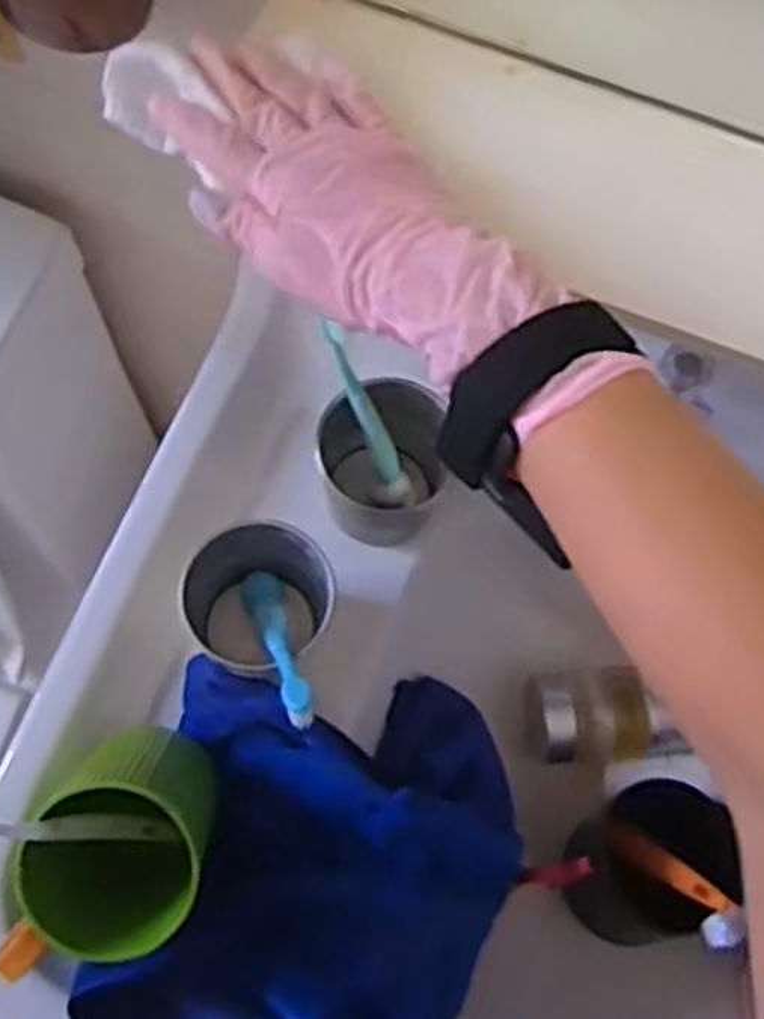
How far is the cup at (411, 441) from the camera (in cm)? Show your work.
Opposite edges: (380, 377), (380, 547)
True size across the view ≈ 9.6 cm
Size in pixels = 547 − 377 = 170 px
Focal length ≈ 1050 px
Distance from the camera = focal length × true size ÷ size in pixels = 1050 × 9.6 ÷ 170 = 59.3 cm
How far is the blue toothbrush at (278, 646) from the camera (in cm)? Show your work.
Opposite edges: (256, 571), (299, 729)
True size across the view ≈ 8.5 cm
Size in pixels = √((299 − 256)² + (729 − 571)²) = 164 px
Distance from the camera = focal length × true size ÷ size in pixels = 1050 × 8.5 ÷ 164 = 54.4 cm
